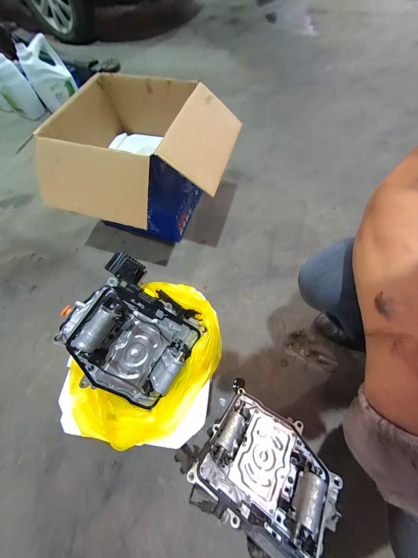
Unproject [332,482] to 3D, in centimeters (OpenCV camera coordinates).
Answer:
(22.8, 37.4, 37.6)

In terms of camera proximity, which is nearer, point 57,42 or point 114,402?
point 114,402

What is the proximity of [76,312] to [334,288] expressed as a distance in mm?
447

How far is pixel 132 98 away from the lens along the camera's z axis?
69.9 cm

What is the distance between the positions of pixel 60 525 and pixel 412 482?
743 millimetres

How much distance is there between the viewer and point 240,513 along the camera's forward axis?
0.356m

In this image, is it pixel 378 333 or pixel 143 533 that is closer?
pixel 378 333

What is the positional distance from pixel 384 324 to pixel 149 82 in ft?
2.823

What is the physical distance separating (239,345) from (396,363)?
0.476 metres

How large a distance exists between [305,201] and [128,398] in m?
0.928

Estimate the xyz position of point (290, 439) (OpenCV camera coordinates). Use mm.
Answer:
(165, 325, 414)

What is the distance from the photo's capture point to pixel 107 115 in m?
0.772

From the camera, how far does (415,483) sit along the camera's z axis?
0.534 feet

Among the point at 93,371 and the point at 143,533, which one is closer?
the point at 93,371

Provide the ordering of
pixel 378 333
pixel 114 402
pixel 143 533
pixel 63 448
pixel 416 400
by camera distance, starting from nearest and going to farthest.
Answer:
pixel 416 400, pixel 378 333, pixel 114 402, pixel 143 533, pixel 63 448

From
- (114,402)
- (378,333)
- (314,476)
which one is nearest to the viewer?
(378,333)

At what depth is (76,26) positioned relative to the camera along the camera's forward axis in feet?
5.023

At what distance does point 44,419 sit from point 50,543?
25.8cm

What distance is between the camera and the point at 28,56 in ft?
3.362

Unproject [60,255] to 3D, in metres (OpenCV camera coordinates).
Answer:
(-0.606, -0.096, 0.833)

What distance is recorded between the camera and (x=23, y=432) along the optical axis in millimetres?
569

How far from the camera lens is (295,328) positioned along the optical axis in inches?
25.41

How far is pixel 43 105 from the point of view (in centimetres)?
122.2
